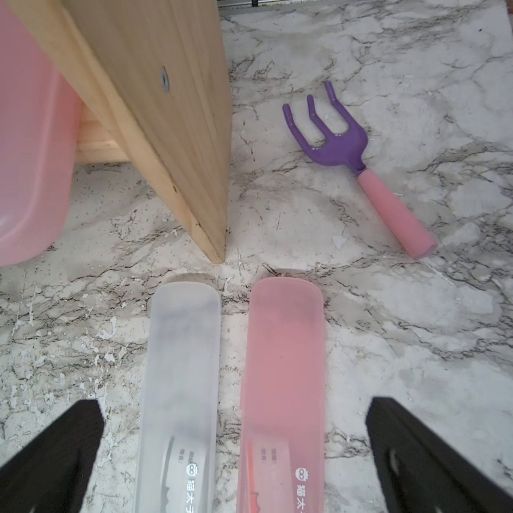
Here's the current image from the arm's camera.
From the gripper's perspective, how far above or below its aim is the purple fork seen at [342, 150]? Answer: Roughly 4.0 cm up.
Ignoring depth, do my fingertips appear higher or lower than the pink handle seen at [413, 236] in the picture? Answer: The fingertips are lower in the picture.
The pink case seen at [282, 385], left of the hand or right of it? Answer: Looks like right.
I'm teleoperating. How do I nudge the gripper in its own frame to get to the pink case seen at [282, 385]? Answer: It's 5.1 cm to the right, 13.4 cm down and 12.7 cm forward in the gripper's frame.
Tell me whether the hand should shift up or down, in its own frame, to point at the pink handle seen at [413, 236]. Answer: Move the gripper down.
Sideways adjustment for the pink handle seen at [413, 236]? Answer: About 18.5 cm to the right, I think.
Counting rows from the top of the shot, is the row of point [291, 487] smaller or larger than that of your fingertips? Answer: The row number is larger for point [291, 487].
